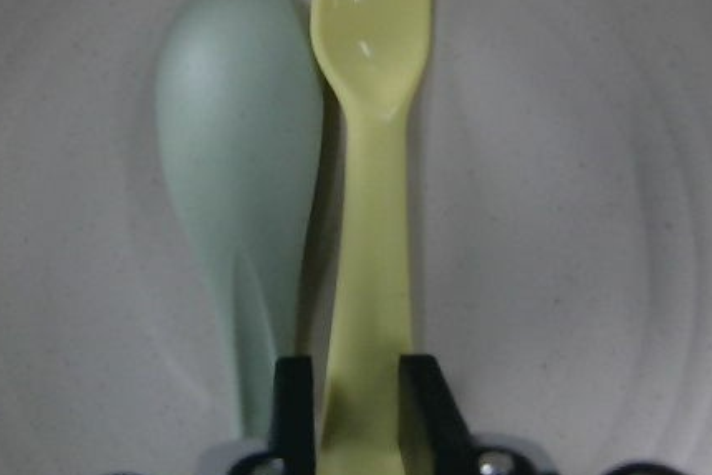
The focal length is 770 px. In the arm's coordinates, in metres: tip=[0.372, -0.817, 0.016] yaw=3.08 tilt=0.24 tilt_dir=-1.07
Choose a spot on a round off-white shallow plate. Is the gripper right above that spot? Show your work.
Round off-white shallow plate: at (591, 225)
Spot straight below the gripper: (355, 406)
Error right in the image ≈ 0.050 m
Error up in the image ≈ 0.037 m
Image right, in the arm's axes = (cos(yaw), sin(yaw)) = (cos(3.08), sin(3.08)) = (-0.998, 0.062)
Image up, in the arm's axes = (-sin(yaw), cos(yaw)) = (-0.062, -0.998)
Move = error right * image right + error up * image up = 0.050 * (-0.998, 0.062) + 0.037 * (-0.062, -0.998) = (-0.052, -0.034) m
Target = tip + move = (0.372, -0.817) + (-0.052, -0.034) = (0.320, -0.851) m
Length of the move = sqrt((-0.052)^2 + (-0.034)^2) = 0.062 m
Lined up (within 0.02 m)? 0.062 >= 0.02, so no
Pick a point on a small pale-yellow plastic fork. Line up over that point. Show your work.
Small pale-yellow plastic fork: at (371, 62)
Spot straight below the gripper: (355, 406)
Error right in the image ≈ 0.006 m
Error up in the image ≈ 0.071 m
Image right, in the arm's axes = (cos(yaw), sin(yaw)) = (cos(3.08), sin(3.08)) = (-0.998, 0.062)
Image up, in the arm's axes = (-sin(yaw), cos(yaw)) = (-0.062, -0.998)
Move = error right * image right + error up * image up = 0.006 * (-0.998, 0.062) + 0.071 * (-0.062, -0.998) = (-0.010, -0.070) m
Target = tip + move = (0.372, -0.817) + (-0.010, -0.070) = (0.362, -0.887) m
Length of the move = sqrt((-0.010)^2 + (-0.070)^2) = 0.071 m
Lined up to begin with (within 0.02 m)? 0.071 >= 0.02, so no
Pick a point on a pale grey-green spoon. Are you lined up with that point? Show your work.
Pale grey-green spoon: at (237, 146)
Spot straight below the gripper: (355, 406)
Error right in the image ≈ -0.021 m
Error up in the image ≈ 0.055 m
Image right, in the arm's axes = (cos(yaw), sin(yaw)) = (cos(3.08), sin(3.08)) = (-0.998, 0.062)
Image up, in the arm's axes = (-sin(yaw), cos(yaw)) = (-0.062, -0.998)
Move = error right * image right + error up * image up = -0.021 * (-0.998, 0.062) + 0.055 * (-0.062, -0.998) = (0.018, -0.056) m
Target = tip + move = (0.372, -0.817) + (0.018, -0.056) = (0.390, -0.873) m
Length of the move = sqrt(0.018^2 + (-0.056)^2) = 0.059 m
Lined up (within 0.02 m)? 0.059 >= 0.02, so no
